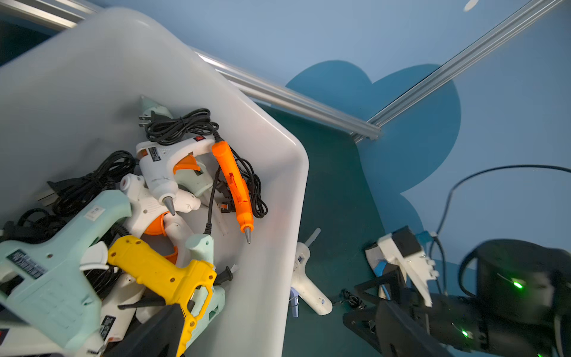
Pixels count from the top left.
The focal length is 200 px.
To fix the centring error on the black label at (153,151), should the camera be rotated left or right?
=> Left.
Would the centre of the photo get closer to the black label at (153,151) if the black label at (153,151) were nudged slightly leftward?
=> No.
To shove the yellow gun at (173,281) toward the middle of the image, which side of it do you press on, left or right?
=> Left.
